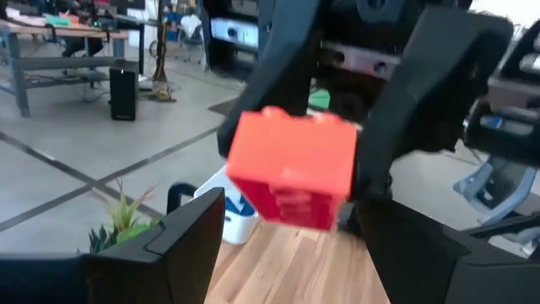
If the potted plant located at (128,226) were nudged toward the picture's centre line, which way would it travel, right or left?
right
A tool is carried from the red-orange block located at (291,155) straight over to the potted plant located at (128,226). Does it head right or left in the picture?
left
